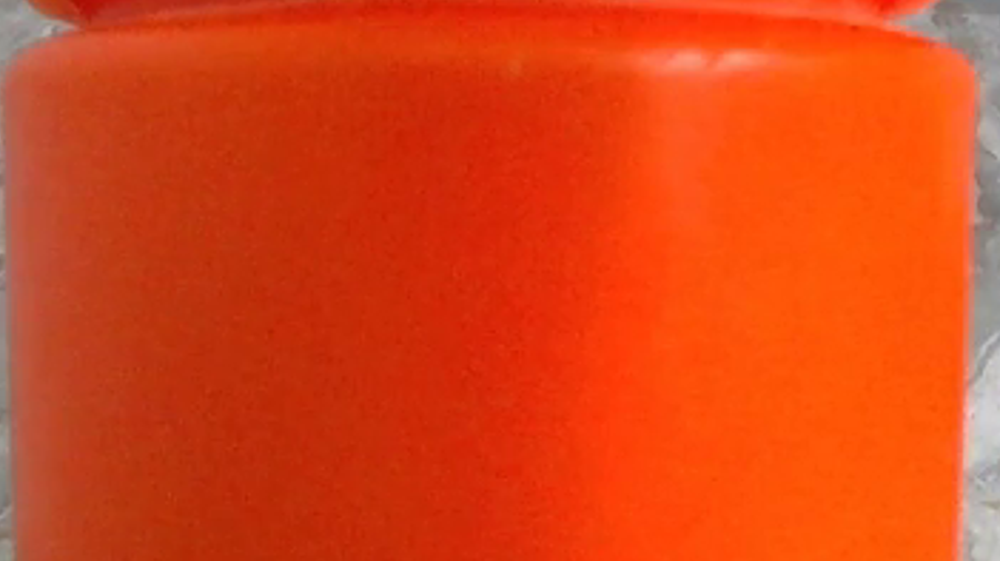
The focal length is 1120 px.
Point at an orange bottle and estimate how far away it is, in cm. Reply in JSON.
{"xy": [491, 169], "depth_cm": 4.5}
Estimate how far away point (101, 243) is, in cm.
5.0
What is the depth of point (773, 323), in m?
0.048
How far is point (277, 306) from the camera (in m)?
0.047
